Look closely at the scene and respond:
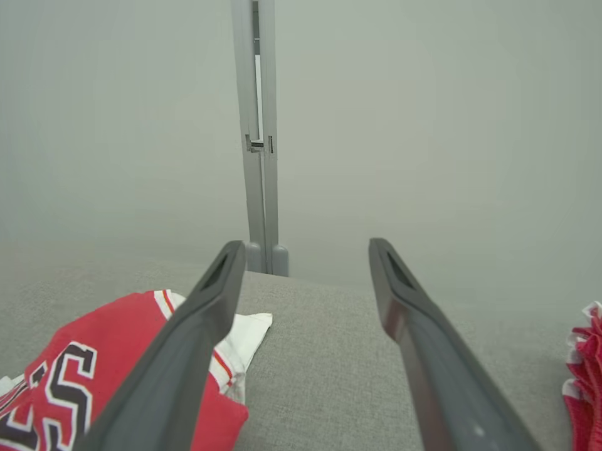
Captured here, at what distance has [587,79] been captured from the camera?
1.645 ft

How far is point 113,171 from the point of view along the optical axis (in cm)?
76.9

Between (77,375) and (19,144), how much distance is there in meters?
0.95

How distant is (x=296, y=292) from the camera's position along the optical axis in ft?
1.31

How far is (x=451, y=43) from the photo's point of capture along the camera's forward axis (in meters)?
0.52

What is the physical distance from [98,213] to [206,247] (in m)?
0.33

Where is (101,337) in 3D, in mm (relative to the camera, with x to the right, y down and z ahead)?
(-124, 69, 187)

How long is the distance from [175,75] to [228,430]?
26.35 inches

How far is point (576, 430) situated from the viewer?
234 mm

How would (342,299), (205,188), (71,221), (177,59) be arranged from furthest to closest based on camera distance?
(71,221)
(205,188)
(177,59)
(342,299)

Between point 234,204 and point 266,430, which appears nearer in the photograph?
point 266,430

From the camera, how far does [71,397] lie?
153mm

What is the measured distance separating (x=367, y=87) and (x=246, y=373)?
0.52 m

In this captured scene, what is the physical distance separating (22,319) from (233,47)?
0.55 metres

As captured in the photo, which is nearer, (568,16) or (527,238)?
(568,16)

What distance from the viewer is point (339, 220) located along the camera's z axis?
703mm

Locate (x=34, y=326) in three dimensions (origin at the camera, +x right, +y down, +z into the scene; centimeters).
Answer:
(-28.6, 10.9, 31.7)

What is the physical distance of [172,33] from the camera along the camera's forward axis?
23.72 inches

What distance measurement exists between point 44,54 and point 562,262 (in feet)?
4.03

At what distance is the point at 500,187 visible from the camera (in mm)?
603

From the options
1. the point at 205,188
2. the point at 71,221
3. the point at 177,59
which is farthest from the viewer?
the point at 71,221

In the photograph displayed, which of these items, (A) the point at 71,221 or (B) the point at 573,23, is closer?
(B) the point at 573,23

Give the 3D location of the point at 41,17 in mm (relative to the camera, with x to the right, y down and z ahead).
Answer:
(-573, -460, 636)
